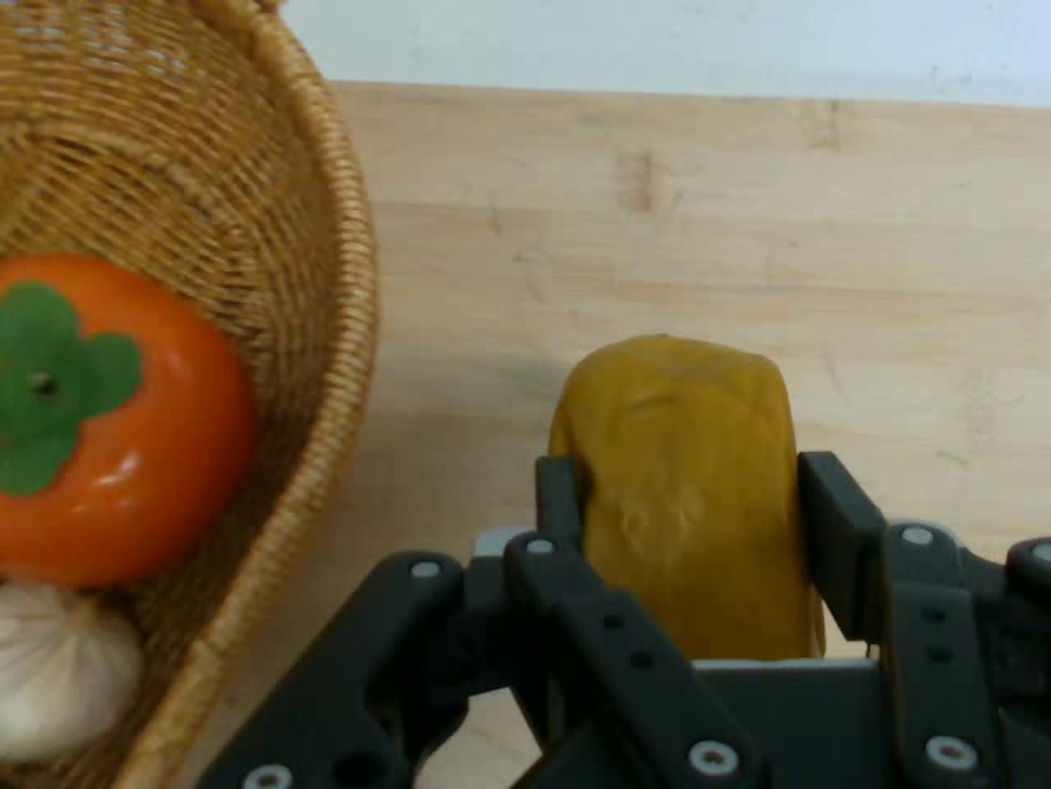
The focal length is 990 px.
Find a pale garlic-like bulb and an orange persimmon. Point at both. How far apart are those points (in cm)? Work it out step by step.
Pale garlic-like bulb: pixel (58, 666), depth ≈ 25.4 cm
Orange persimmon: pixel (115, 419), depth ≈ 24.6 cm
Difference in the image plane ≈ 6.5 cm
Depth difference = 25.4 − 24.6 = 0.8 cm
Straight-line distance = √(difference in the image plane² + depth difference²) = √(6.5² + 0.8²) = 6.5 cm
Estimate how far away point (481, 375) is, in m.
0.32
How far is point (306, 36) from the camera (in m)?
0.37
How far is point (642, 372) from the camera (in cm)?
20.2
